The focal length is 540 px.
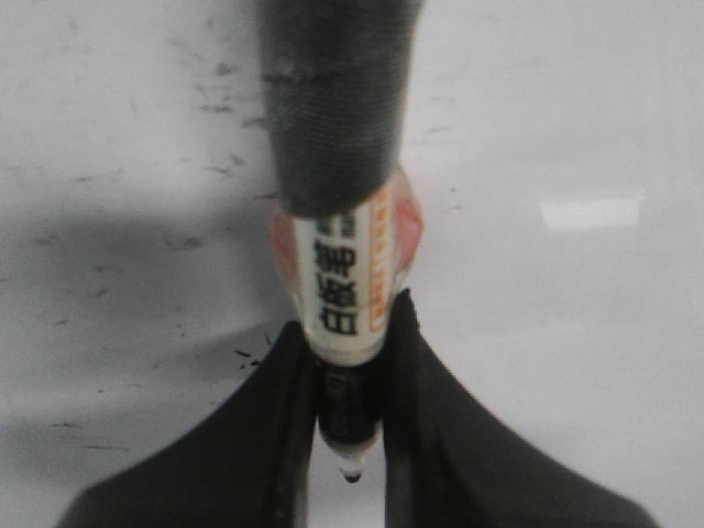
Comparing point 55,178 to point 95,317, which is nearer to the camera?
point 55,178

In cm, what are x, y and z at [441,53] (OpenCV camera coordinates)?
(1.5, -3.2, 9.3)

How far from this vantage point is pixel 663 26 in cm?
9.0

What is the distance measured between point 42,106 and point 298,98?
5.2 centimetres

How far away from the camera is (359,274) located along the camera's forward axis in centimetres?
8.8

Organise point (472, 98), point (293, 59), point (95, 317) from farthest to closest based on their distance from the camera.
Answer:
point (95, 317)
point (472, 98)
point (293, 59)

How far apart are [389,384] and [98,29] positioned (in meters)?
0.080

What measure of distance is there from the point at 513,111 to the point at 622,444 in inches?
4.89

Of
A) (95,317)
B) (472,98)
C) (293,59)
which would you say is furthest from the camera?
(95,317)

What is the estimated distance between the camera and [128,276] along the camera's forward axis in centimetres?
12.3

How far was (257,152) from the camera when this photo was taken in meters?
0.104

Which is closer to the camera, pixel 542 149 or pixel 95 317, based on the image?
pixel 542 149

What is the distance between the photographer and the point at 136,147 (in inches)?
4.05

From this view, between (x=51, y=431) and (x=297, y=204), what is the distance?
12.6 cm

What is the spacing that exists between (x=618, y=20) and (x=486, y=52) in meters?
0.021

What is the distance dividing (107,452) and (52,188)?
0.320 ft

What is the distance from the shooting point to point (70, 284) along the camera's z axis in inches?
4.90

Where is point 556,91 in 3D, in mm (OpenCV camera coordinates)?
(36, -26, 97)

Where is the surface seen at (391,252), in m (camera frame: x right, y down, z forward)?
(0.006, 0.002, 0.092)

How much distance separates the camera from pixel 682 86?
96 millimetres

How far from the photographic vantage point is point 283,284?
4.89 inches

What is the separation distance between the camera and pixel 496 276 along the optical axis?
0.125 meters

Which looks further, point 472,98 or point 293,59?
point 472,98
